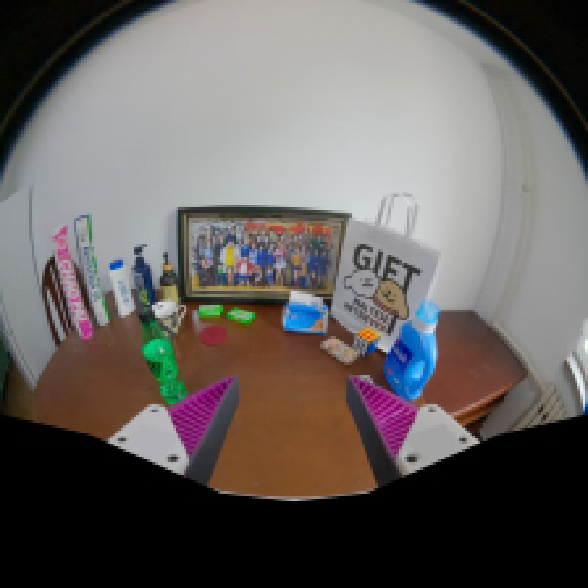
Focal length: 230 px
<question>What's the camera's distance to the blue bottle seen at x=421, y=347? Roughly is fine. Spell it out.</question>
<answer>Forty-five centimetres</answer>
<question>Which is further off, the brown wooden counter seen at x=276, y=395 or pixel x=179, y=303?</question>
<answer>Pixel x=179, y=303</answer>
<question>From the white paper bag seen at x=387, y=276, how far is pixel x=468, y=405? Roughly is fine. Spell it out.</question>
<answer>Fifty-three centimetres</answer>
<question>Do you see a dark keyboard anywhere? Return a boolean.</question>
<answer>False</answer>
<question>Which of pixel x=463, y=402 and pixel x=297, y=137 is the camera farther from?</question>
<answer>Pixel x=297, y=137</answer>
